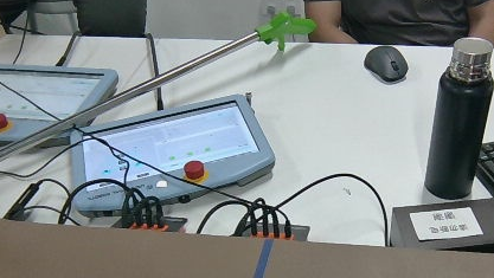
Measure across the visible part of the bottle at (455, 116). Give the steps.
True size ≈ 6.6 cm
Opposite edges: (435, 112), (484, 123)
Size in pixels = sqrt((484 - 435)^2 + (123 - 112)^2) = 50 px
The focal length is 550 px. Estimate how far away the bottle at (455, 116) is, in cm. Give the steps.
Depth = focal length * true size / size in pixels = 550 * 6.6 / 50 = 72.6 cm
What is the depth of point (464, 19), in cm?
136.4
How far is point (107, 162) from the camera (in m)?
0.842
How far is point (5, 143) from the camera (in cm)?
92.8
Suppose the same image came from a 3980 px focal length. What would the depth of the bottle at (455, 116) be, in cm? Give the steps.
Depth = focal length * true size / size in pixels = 3980 * 6.6 / 50 = 525.4 cm
